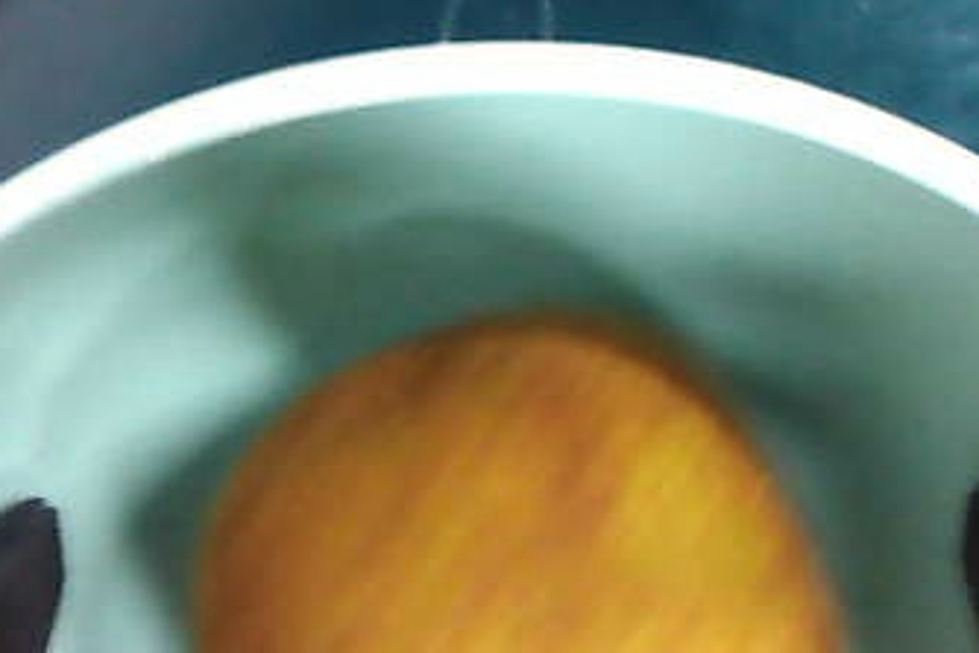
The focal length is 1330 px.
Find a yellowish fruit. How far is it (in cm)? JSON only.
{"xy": [529, 631], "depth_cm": 10.7}
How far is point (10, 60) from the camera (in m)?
0.159
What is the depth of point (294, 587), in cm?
11.3
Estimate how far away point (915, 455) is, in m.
0.129
